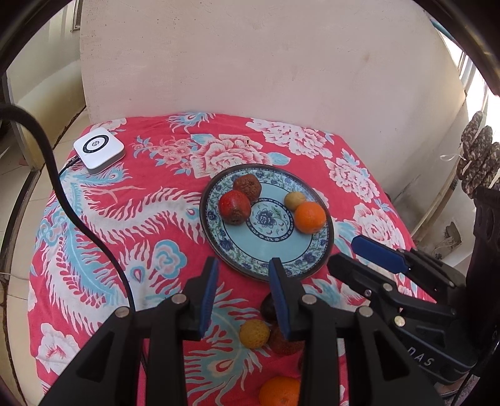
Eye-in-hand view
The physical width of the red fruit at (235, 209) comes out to 0.029 meters.
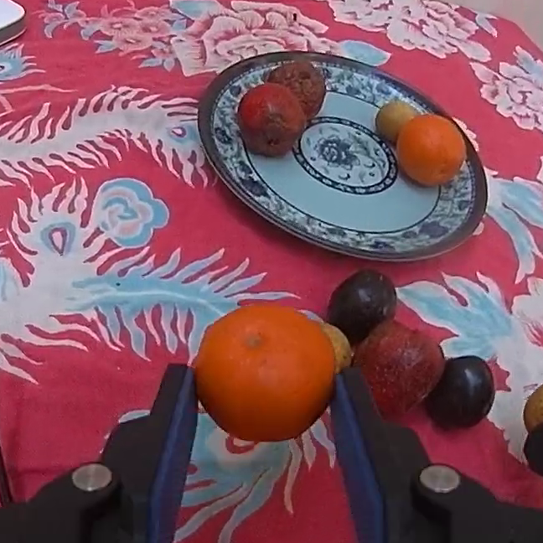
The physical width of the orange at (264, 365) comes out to 0.032 meters.
